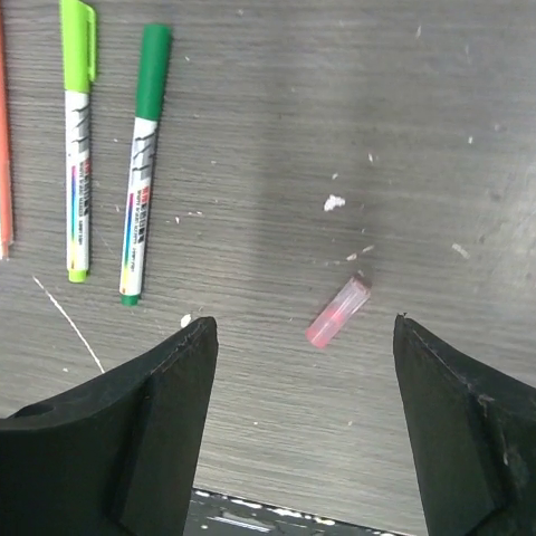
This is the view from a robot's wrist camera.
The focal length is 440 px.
[request] Once the picture is rotated 180 degrees, which would have the smaller top-origin y pixel value, the pink cap @ (354,295) or the dark green cap @ (155,34)?
[reply] the pink cap
[request] Cropping steadily from the left border, which object starts losing pixels first: the dark green cap @ (155,34) or the pink cap @ (354,295)?
[reply] the dark green cap
[request] Within the frame, could more equal-width items be lined up side by side to the left of the dark green cap @ (155,34) than to its right?
[reply] no
[request] Which of the pink cap @ (354,295) or the dark green cap @ (155,34) would a wiper moving downward from the image's top border reach sooner?
[reply] the dark green cap
[request] With x counting up from the image's left edge, would assigning the pink cap @ (354,295)'s x to the light green cap @ (76,276) by mistake give an x that is too large or too small?
[reply] too large
